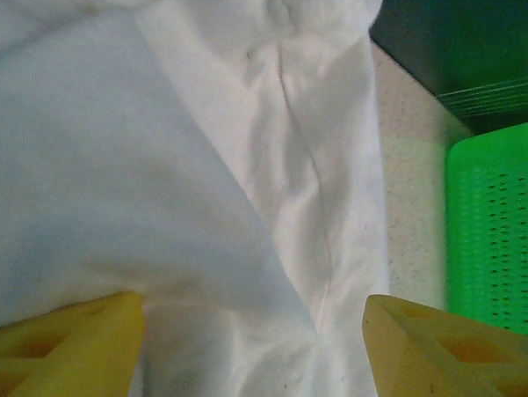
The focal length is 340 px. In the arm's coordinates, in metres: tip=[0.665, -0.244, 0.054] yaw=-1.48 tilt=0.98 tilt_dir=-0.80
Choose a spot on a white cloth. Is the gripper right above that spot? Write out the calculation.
White cloth: pixel (173, 137)
Going straight down, the gripper lands at: (184, 294)
Offset right in the picture ~ -0.003 m
Offset up in the picture ~ 0.053 m
Picture right, in the arm's axes = (cos(yaw), sin(yaw)) = (cos(-1.48), sin(-1.48)) = (0.091, -0.996)
Picture up, in the arm's axes = (-sin(yaw), cos(yaw)) = (0.996, 0.091)
Move = offset right * picture right + offset up * picture up = -0.003 * (0.091, -0.996) + 0.053 * (0.996, 0.091) = (0.053, 0.008) m
Goal = tip + move = (0.665, -0.244) + (0.053, 0.008) = (0.718, -0.236) m
Length of the move = sqrt(0.053**2 + 0.008**2) = 0.054 m
Lined up (within 0.02 m)? 0.054 >= 0.02, so no
